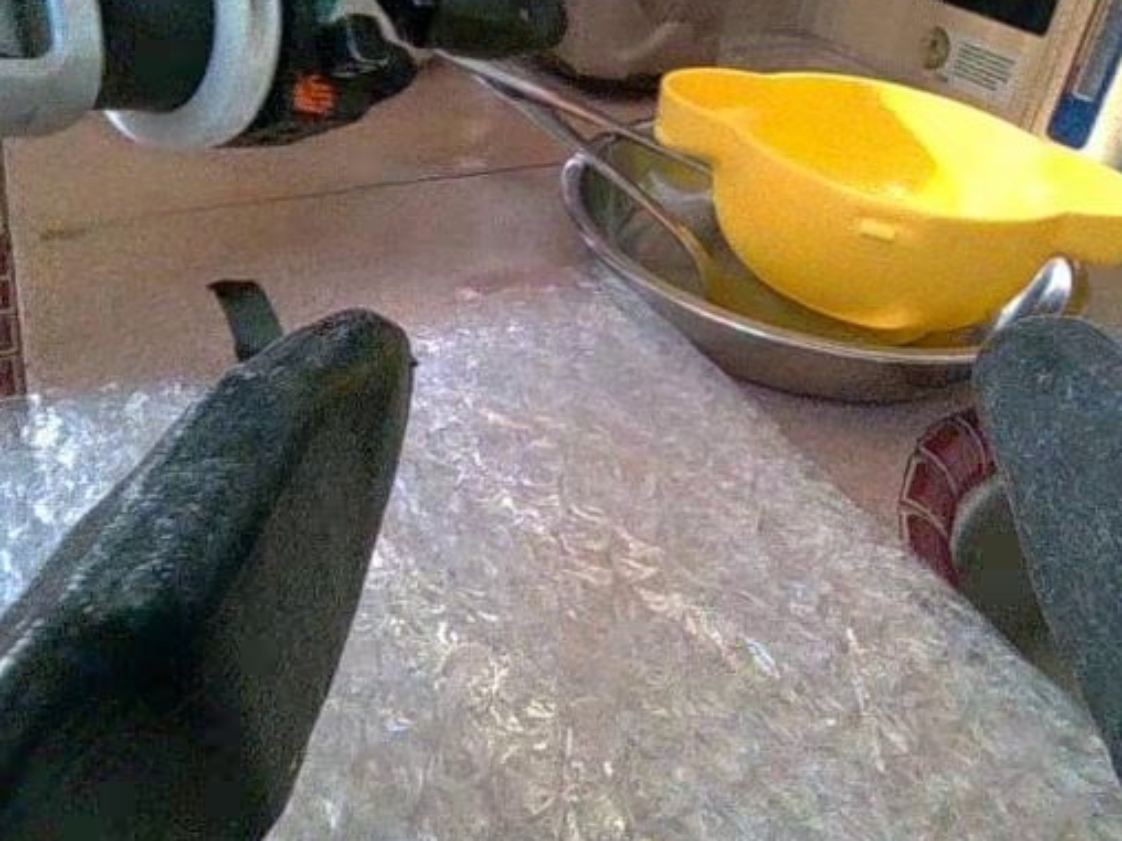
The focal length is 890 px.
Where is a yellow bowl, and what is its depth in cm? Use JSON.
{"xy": [891, 206], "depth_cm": 23.0}
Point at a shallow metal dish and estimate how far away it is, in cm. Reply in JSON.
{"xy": [853, 367], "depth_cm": 22.9}
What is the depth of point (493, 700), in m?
0.140
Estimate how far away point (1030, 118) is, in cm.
37.5
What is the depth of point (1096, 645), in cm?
7.6
